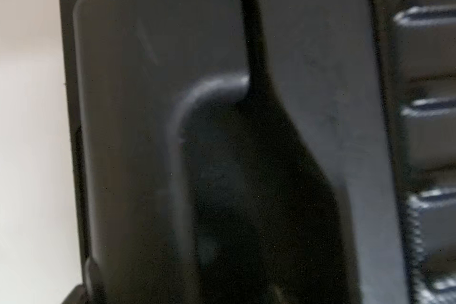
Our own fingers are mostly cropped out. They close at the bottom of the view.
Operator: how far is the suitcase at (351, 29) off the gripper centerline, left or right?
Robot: Right: 4.2 centimetres.
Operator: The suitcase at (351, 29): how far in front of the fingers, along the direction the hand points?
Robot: Approximately 1.8 centimetres.
